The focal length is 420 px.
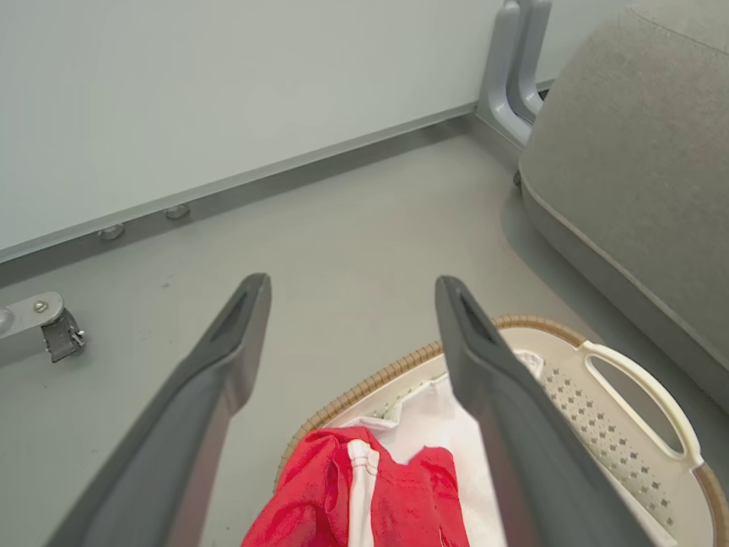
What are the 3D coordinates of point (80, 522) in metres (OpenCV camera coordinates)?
(-0.037, 0.033, 0.051)

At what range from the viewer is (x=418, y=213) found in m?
0.669

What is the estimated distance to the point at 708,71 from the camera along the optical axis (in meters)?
0.339

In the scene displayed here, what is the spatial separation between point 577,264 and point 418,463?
32.4cm

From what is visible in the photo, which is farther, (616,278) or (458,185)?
(458,185)

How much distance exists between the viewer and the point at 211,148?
0.556 metres

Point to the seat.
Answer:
(711, 144)

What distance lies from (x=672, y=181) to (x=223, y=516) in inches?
21.01

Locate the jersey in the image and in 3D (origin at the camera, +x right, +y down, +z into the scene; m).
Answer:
(357,517), at (-0.004, 0.161, 0.272)

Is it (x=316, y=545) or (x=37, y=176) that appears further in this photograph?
(x=37, y=176)

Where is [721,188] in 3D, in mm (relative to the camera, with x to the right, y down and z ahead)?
(295, -70, 343)

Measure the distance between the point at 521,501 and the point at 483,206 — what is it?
0.656 metres

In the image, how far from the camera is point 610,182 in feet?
1.404

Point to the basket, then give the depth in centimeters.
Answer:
[644, 448], 33.9 centimeters

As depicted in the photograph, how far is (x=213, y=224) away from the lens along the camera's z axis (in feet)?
2.135

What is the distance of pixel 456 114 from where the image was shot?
2.406 feet

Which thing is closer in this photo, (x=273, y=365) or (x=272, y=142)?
(x=273, y=365)

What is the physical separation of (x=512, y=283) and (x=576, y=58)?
0.284 metres

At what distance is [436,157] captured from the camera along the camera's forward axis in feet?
2.477

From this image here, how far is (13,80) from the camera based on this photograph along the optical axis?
1.278 ft
